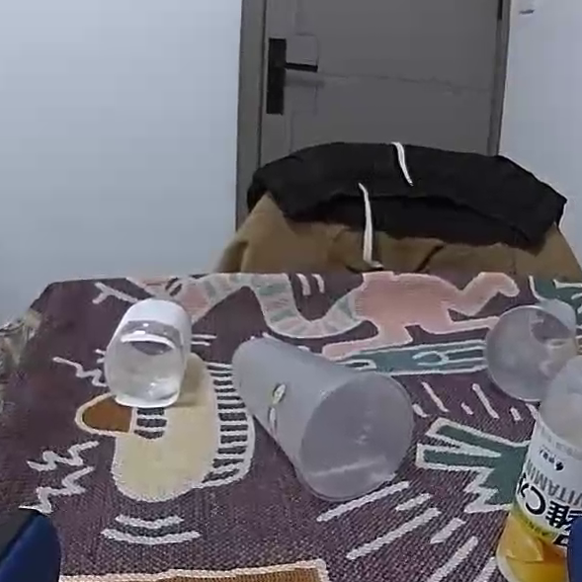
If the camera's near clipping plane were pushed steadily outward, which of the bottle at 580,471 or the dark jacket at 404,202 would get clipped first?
the bottle

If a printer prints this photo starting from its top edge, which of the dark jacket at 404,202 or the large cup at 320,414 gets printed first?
the dark jacket

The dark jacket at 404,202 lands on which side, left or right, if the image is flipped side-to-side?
left

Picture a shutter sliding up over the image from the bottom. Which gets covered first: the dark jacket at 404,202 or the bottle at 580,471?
the bottle

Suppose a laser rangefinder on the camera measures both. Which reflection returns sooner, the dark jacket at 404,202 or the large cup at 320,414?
the large cup

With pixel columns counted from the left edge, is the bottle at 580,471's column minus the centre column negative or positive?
positive

